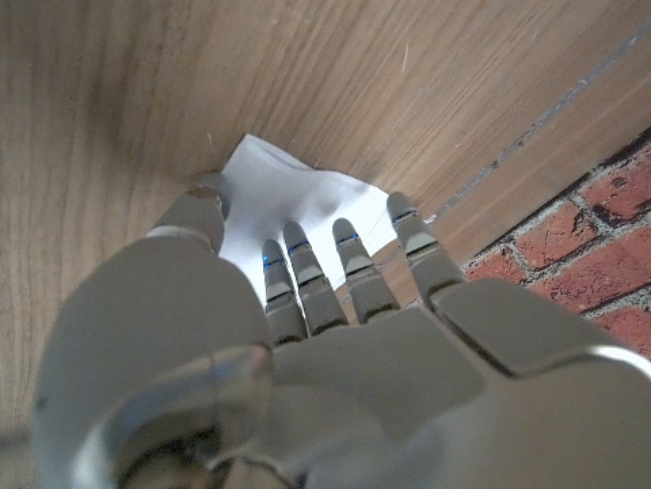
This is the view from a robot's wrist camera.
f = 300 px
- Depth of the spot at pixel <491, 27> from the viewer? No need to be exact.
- About 16 centimeters
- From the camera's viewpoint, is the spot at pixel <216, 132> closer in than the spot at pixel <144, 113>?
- No
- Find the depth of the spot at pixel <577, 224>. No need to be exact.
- About 47 centimeters
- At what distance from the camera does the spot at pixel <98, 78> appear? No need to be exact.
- About 9 centimeters
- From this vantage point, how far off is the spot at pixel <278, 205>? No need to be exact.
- About 17 centimeters
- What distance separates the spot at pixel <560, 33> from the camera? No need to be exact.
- About 19 centimeters
